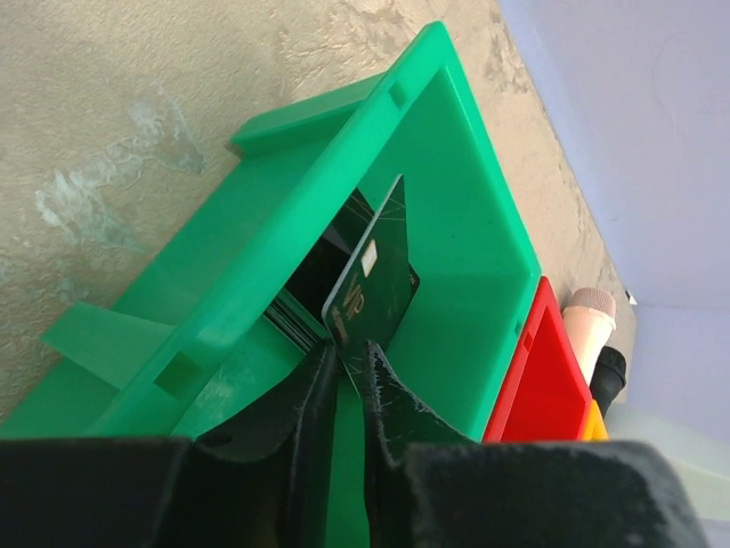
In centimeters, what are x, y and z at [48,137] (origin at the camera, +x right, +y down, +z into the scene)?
(-9.3, -4.0, 12.7)

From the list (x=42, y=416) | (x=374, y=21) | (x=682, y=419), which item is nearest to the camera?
(x=42, y=416)

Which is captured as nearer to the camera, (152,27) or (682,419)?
(152,27)

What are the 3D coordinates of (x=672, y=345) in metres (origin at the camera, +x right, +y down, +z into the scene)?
(0.486, 0.109, 0.712)

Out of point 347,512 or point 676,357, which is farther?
point 676,357

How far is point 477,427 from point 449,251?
0.263 feet

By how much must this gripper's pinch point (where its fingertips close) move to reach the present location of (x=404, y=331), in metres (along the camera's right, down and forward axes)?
(0.023, 0.001, 0.059)

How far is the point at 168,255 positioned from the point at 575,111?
0.418 meters

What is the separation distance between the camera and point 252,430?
7.7cm

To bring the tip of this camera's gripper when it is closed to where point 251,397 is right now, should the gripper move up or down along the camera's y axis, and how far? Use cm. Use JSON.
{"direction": "down", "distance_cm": 2.3}

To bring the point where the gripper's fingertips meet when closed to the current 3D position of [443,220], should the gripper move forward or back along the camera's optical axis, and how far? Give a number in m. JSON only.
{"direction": "forward", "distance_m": 0.044}

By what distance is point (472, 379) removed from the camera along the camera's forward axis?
6.84 inches

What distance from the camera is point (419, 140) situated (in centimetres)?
16.2

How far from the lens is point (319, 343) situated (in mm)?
142

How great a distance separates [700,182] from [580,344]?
0.752 feet

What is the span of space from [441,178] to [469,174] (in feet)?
0.041

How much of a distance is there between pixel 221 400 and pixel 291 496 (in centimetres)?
12.1

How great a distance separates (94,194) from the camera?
0.136 meters

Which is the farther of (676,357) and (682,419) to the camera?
(676,357)

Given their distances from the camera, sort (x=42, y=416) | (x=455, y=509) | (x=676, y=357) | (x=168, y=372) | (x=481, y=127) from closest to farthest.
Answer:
(x=455, y=509), (x=168, y=372), (x=42, y=416), (x=481, y=127), (x=676, y=357)

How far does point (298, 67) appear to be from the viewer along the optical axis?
0.631 feet

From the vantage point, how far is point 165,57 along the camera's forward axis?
0.493 ft

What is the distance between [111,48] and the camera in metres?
0.138

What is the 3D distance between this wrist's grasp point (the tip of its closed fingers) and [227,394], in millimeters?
55

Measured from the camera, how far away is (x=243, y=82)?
0.173m

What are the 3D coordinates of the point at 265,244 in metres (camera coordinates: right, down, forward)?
(-0.022, -0.007, 0.091)

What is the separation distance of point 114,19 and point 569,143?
1.398ft
